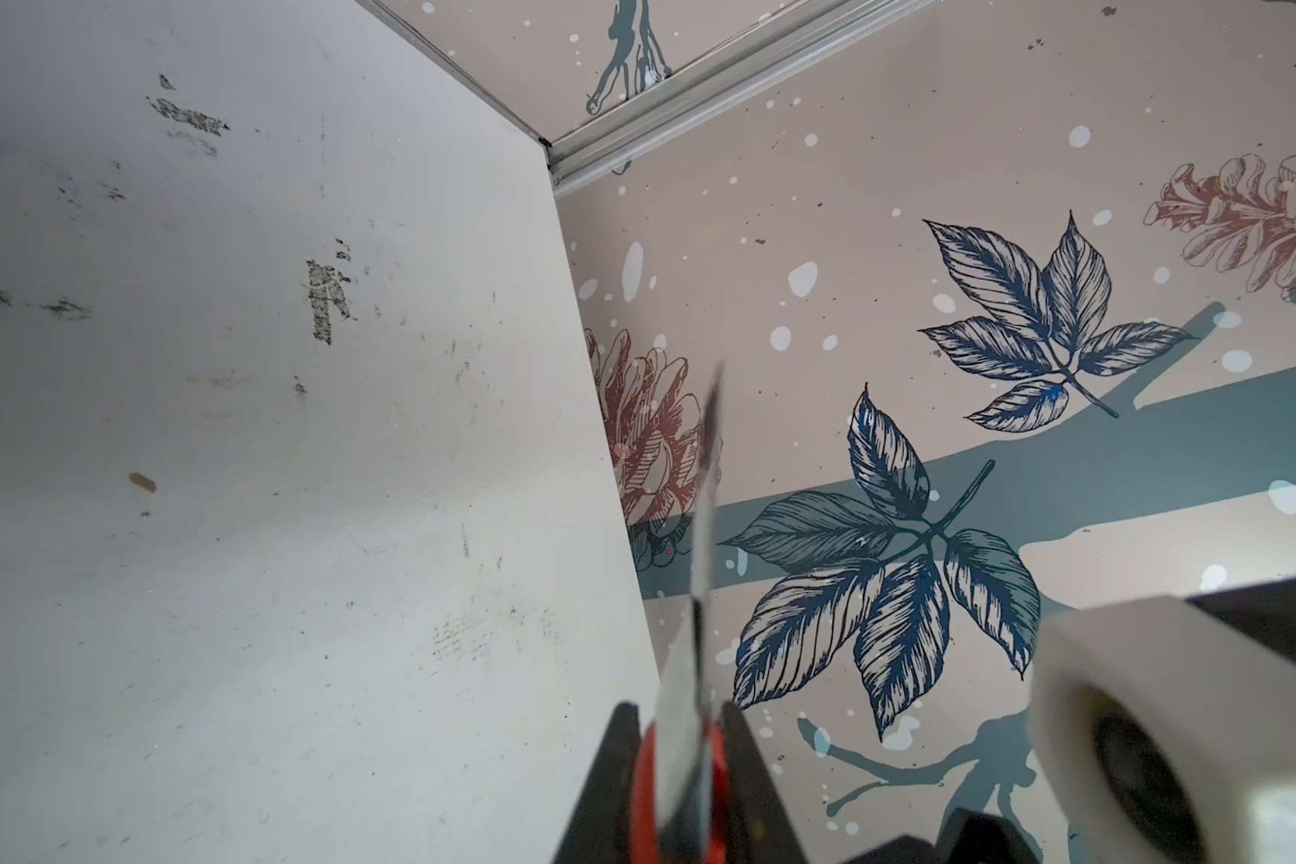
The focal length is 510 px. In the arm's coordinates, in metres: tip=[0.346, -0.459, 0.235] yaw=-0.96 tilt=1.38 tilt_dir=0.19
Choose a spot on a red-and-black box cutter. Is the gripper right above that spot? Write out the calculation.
Red-and-black box cutter: pixel (689, 767)
Spot straight below the gripper: (64, 783)
Gap right in the image ≈ -0.015 m (as if seen from straight overhead; perspective puts the point's pixel right of the landing spot)
Gap up in the image ≈ -0.008 m (as if seen from straight overhead; perspective puts the point's pixel above the landing spot)
Image right, in the arm's axes = (cos(yaw), sin(yaw)) = (cos(-0.96), sin(-0.96)) = (0.574, -0.819)
Image up, in the arm's axes = (-sin(yaw), cos(yaw)) = (0.819, 0.574)
Move = gap right × image right + gap up × image up = -0.015 × (0.574, -0.819) + (-0.008) × (0.819, 0.574) = (-0.015, 0.008) m
Goal = tip + move = (0.346, -0.459) + (-0.015, 0.008) = (0.331, -0.451) m
Length of the move = √((-0.015)² + 0.008²) = 0.017 m
Lined up (within 0.02 m)? 0.017 < 0.02, so yes
